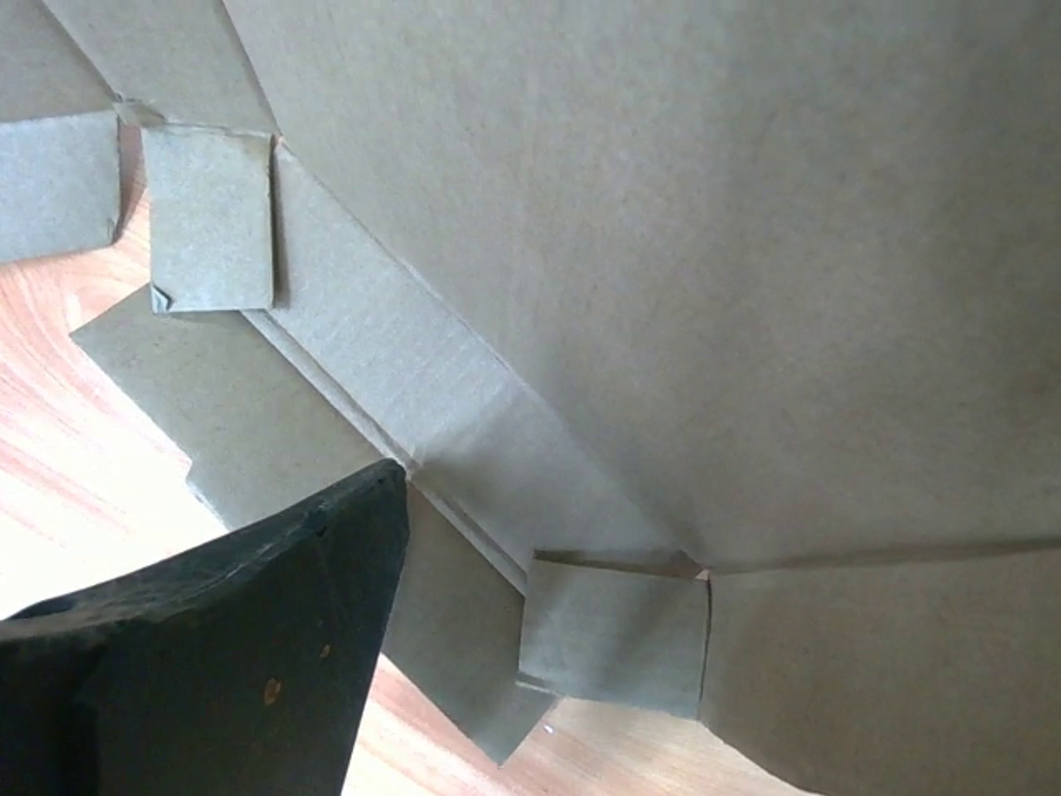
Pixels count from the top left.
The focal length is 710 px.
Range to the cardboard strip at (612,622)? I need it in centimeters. Somewhere near 14.7 centimeters.
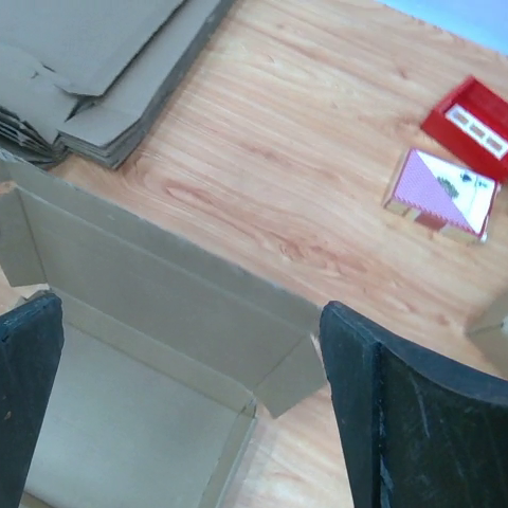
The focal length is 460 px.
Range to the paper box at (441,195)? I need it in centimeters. Somewhere near 42.9 centimeters.
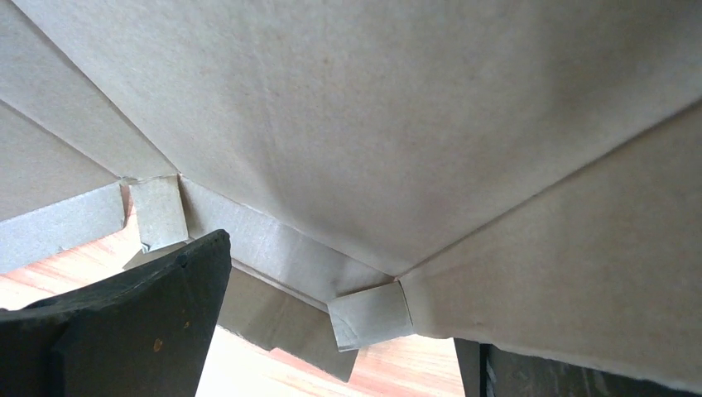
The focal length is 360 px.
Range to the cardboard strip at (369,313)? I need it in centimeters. Somewhere near 16.8 centimeters.
